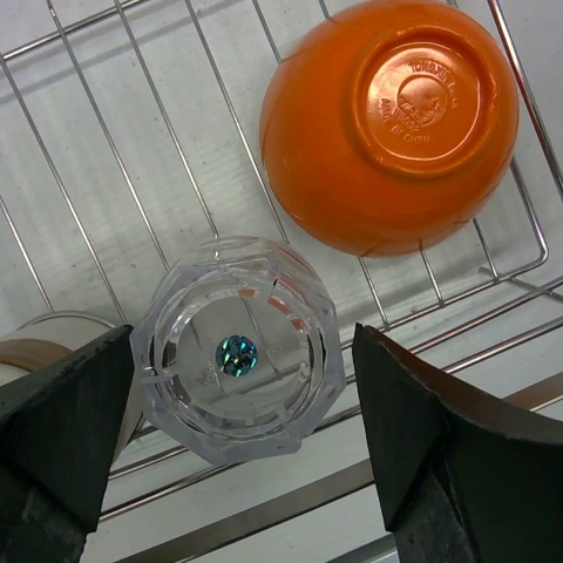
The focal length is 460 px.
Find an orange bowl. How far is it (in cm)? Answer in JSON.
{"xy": [389, 116], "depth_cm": 16.8}
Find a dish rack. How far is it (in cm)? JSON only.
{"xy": [59, 167], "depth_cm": 24.3}
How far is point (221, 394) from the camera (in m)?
0.145
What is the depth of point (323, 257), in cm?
24.9
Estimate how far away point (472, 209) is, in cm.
19.3
